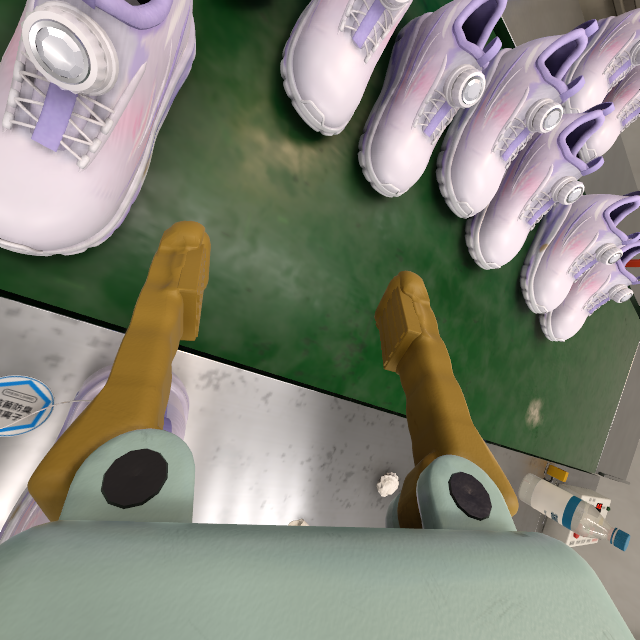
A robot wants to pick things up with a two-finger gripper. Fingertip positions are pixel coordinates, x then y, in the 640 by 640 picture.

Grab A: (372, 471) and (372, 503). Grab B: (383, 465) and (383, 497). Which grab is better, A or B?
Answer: B

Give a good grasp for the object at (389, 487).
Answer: [[373, 499], [395, 464]]

